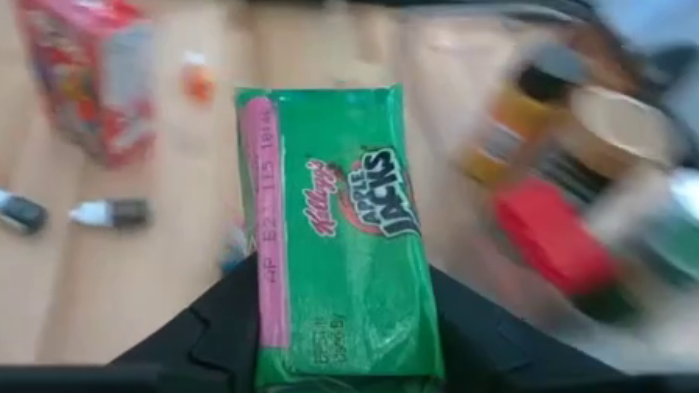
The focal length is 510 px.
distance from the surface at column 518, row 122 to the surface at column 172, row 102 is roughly 0.273 meters
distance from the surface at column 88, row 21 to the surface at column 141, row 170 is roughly 0.120 meters
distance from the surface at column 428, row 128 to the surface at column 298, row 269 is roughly 0.396 meters
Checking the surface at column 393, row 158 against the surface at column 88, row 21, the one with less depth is the surface at column 393, row 158.
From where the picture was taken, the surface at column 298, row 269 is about 0.080 meters away.
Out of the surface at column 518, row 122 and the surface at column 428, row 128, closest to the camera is the surface at column 518, row 122.
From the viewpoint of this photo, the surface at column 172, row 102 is 0.409 meters away.
